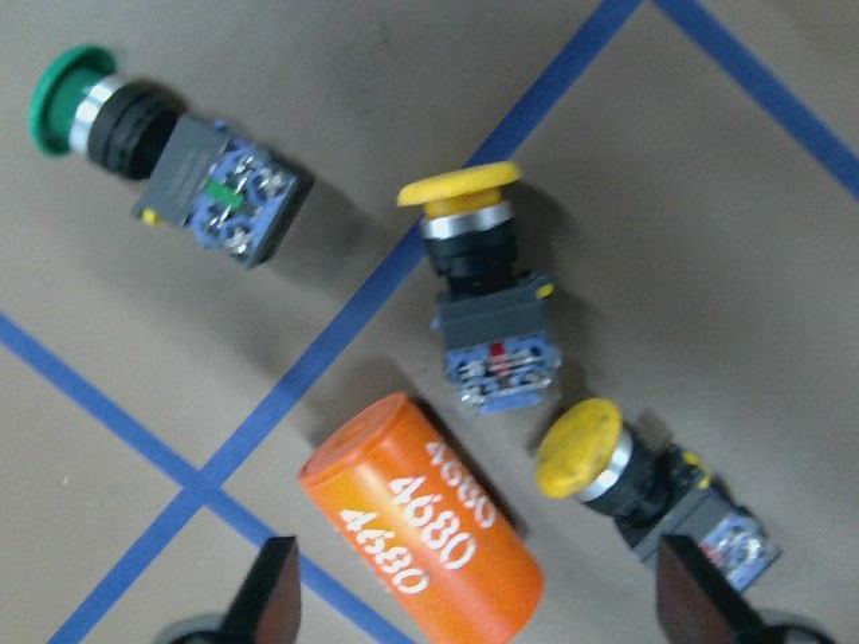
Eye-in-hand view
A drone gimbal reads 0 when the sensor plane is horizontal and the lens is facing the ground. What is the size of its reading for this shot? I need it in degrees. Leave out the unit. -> 11
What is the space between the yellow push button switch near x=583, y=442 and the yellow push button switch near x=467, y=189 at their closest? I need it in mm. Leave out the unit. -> 73
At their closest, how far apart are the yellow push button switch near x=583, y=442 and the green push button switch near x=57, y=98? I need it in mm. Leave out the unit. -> 178
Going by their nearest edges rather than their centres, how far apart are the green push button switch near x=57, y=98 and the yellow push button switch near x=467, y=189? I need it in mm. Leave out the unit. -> 94
